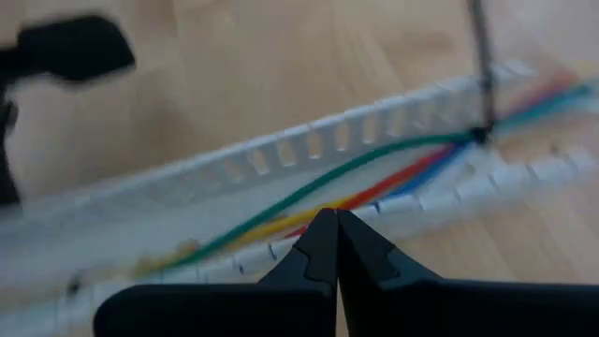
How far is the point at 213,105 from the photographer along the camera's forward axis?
0.211 meters

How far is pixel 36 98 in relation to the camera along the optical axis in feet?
0.780

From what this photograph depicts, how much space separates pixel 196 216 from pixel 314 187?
7.2cm

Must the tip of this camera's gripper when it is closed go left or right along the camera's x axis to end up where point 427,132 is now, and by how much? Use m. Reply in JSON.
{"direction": "right", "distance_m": 0.066}

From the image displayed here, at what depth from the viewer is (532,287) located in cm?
3.6

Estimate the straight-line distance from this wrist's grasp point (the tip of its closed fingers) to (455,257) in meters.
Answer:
0.083

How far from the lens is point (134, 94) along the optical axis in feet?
0.736

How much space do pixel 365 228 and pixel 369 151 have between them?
104mm

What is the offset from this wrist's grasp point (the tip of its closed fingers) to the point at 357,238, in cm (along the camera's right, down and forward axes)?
(0.4, -0.1, -3.1)

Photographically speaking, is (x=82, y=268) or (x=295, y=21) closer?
(x=82, y=268)

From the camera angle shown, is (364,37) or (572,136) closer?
(572,136)

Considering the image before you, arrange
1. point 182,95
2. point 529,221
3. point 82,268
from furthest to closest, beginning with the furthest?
point 182,95
point 82,268
point 529,221

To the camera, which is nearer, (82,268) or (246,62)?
(82,268)

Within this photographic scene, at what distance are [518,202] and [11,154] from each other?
327 millimetres

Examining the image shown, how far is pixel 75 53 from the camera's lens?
0.146 m

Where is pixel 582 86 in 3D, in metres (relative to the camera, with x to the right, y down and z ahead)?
(0.170, -0.050, 0.181)

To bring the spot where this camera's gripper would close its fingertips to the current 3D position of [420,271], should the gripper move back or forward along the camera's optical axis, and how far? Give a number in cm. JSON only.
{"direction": "back", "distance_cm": 4.6}

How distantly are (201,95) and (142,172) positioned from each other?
6.7 cm

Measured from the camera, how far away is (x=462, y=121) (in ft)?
0.594

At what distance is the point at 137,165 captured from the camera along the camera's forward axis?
0.650ft

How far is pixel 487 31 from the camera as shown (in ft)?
0.703

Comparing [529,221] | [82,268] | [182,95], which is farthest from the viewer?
[182,95]

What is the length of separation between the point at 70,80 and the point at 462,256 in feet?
0.711

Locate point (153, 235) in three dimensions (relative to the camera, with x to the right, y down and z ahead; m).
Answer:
(-0.086, 0.039, 0.178)

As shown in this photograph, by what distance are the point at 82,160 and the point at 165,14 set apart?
142 mm

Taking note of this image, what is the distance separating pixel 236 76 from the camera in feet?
0.722

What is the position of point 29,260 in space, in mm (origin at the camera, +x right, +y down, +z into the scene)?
(-163, 55, 181)
